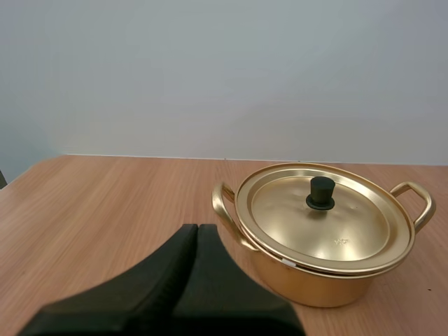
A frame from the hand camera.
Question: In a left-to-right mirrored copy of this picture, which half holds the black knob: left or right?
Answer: Left

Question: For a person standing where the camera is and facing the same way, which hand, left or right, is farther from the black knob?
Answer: Left

